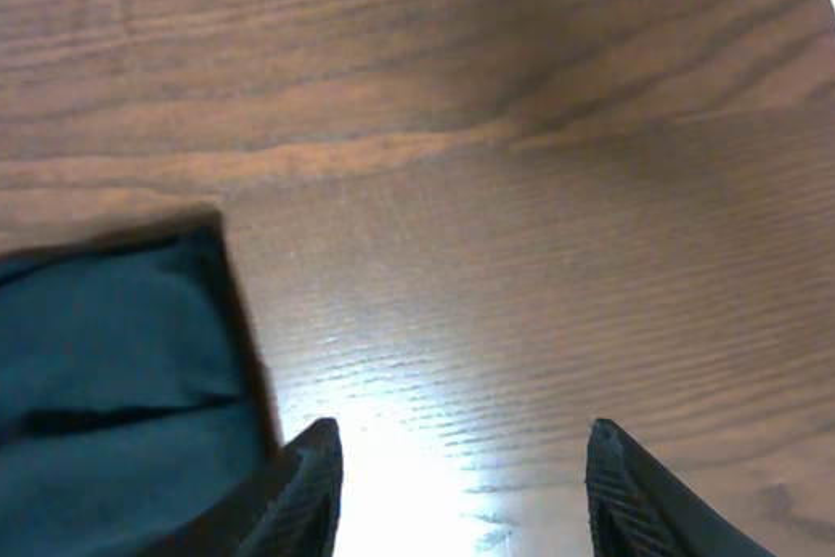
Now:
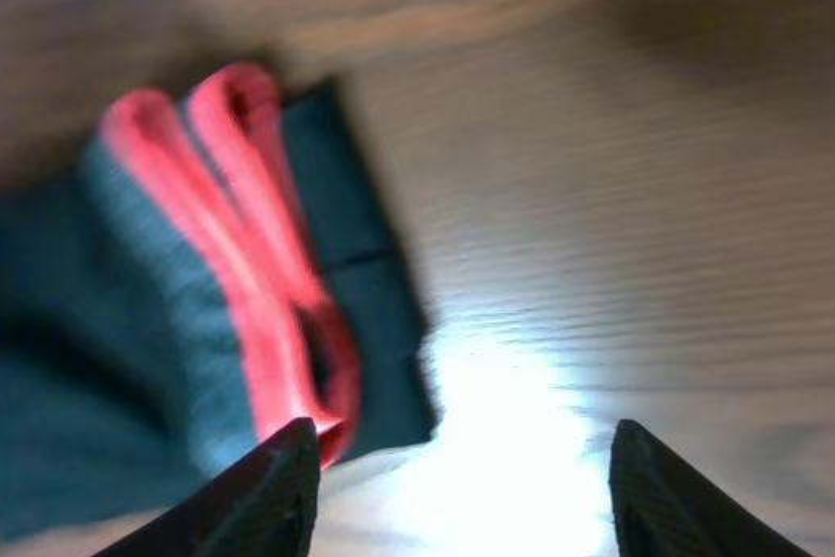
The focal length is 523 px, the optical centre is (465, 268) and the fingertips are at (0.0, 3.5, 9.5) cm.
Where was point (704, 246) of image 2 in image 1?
[558, 354]
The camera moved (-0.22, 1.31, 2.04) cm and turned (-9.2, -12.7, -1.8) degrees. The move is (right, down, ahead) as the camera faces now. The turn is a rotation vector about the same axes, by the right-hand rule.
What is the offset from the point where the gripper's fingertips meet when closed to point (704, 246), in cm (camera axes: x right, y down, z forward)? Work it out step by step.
Match in image 1: (558, 354)
Lens distortion: small
Without the rotation = (558, 354) rotated by (9.2, 12.7, 1.8) degrees = (681, 277)
Parallax in y = 277 - 246 = 31 px
Pixels from centre = 277 - 268 = 9 px
Depth = (focal length * move down - pixels from centre * move ahead) / parallax = (523 * 1.31 - 9 * 2.04) / 31 = (685.13 - 18.36) / 31 = 666.77 / 31 = 21.5 cm
Right of the camera = (x - centre x) * depth / focal length = (704 - 465) * 21.5 / 523 = 9.8 cm
Down from the camera = (y - centre y) * depth / focal length = (246 - 268) * 21.5 / 523 = -0.9 cm
From the fingertips = (right, down, depth) - fingertips = (9.8, -0.9, 21.5) - (0.0, 3.5, 9.5) = (9.8, -4.4, 12.0) cm
Between the fingers? no
